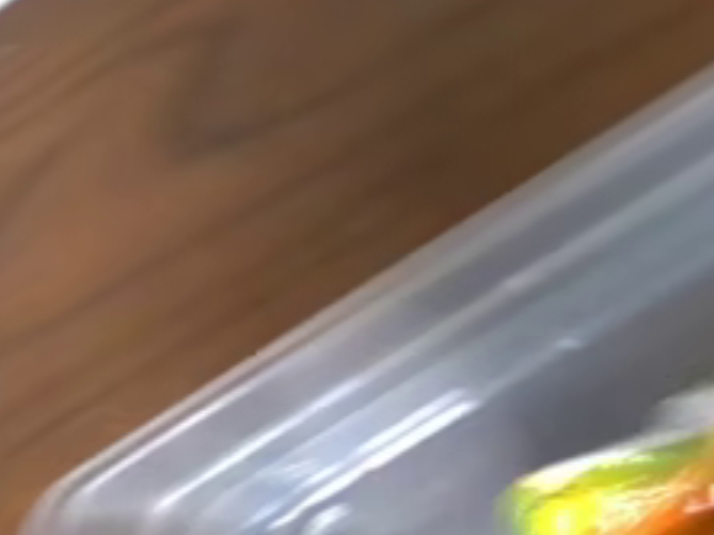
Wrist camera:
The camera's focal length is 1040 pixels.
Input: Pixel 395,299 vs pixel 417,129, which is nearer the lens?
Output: Pixel 395,299
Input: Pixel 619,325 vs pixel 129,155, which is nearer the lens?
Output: Pixel 619,325
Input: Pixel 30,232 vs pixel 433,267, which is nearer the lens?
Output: Pixel 433,267
